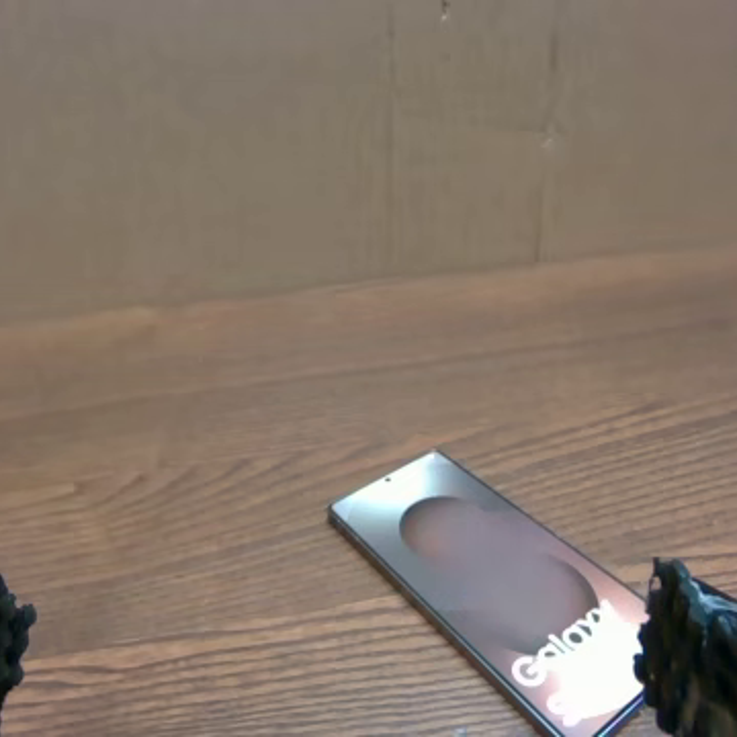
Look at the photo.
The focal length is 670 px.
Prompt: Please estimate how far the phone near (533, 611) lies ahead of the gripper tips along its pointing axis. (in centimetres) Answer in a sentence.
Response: Depth-wise, along the approach, the phone near (533, 611) lies in front of the fingers by 14.0 centimetres.

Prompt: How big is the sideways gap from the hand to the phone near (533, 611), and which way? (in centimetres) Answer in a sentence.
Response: To line the gripper up with the phone near (533, 611), it needs to move 8.5 centimetres to the right.

